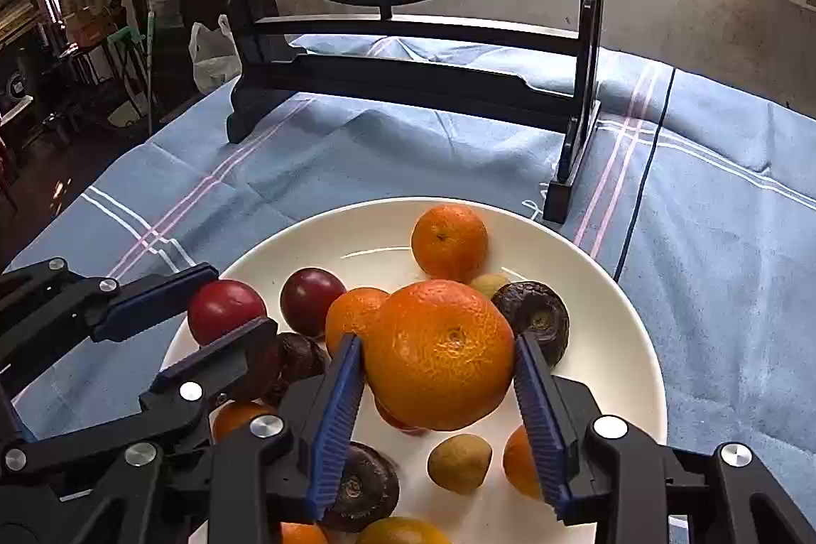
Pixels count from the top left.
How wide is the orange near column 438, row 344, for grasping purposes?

~40 mm

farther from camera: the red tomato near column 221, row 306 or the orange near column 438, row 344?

the red tomato

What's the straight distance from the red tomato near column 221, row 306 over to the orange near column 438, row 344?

~90 mm

